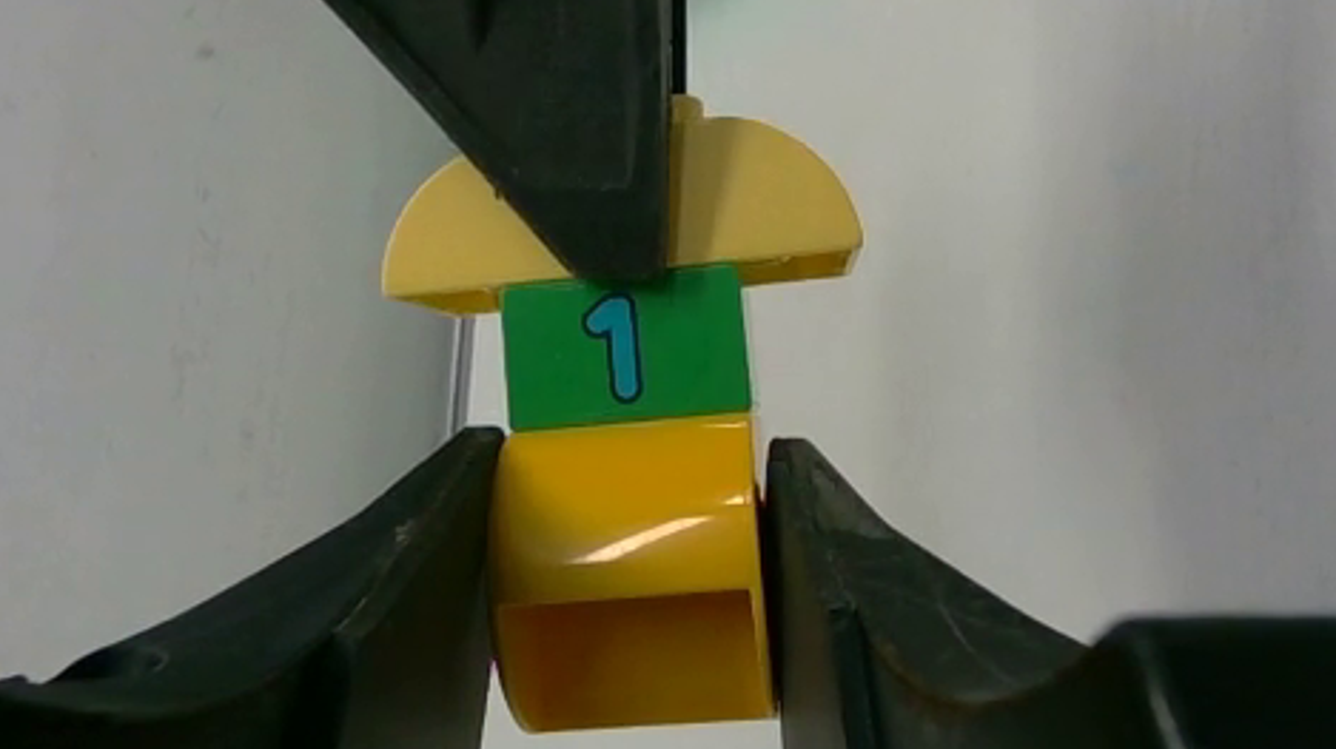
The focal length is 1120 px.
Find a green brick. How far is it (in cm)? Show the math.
Location: (596, 354)
Endpoints: (504, 358), (746, 337)
Size in the image = sqrt((746 - 504)**2 + (358 - 337)**2) = 243 px
Real size ~ 3.1 cm
Depth = focal length * real size / size in the image = 1120 * 3.1 / 243 = 14.3 cm
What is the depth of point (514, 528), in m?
0.132
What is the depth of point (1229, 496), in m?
0.304
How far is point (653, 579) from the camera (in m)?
0.128
